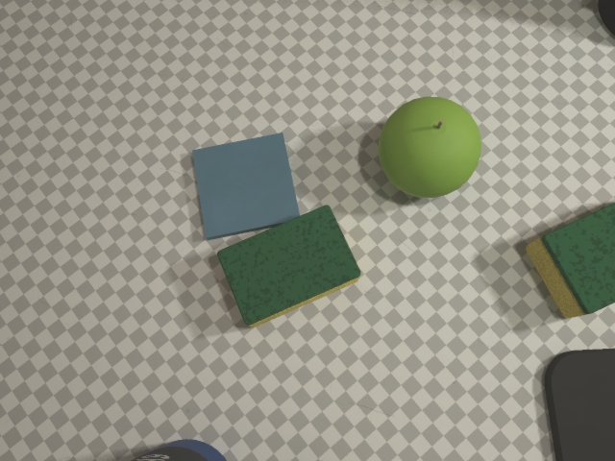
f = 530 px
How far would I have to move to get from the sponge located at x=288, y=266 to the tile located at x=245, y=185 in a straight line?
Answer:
85 mm
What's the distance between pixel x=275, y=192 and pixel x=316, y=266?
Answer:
78 mm
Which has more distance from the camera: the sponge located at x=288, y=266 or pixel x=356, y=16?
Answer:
pixel x=356, y=16
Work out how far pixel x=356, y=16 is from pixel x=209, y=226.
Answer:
237 mm
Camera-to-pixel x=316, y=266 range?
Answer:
399 mm
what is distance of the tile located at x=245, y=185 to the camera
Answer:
440 mm
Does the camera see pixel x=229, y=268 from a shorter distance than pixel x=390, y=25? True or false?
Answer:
true
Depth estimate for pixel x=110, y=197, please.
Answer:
450 mm
